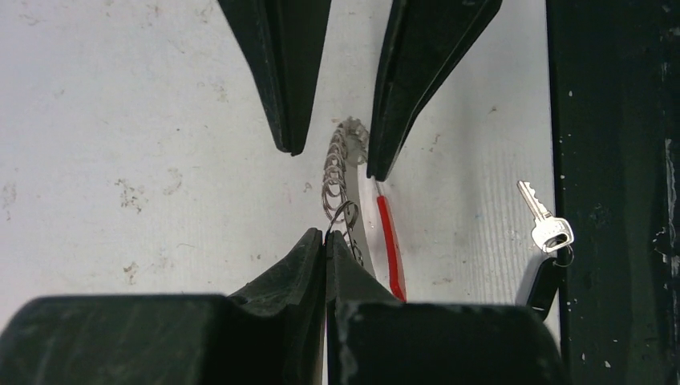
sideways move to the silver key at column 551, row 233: right: 15.2 centimetres
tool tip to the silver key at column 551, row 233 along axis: 5.2 centimetres
